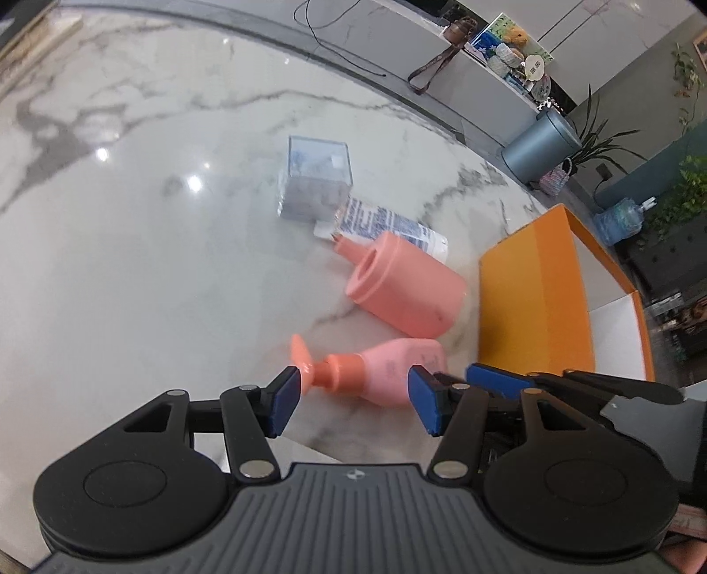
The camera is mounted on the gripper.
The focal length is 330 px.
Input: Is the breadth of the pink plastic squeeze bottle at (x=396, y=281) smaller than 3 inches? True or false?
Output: True.
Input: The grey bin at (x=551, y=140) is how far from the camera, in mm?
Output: ~1273 millimeters.
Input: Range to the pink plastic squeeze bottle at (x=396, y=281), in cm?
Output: ~21.0 centimeters.
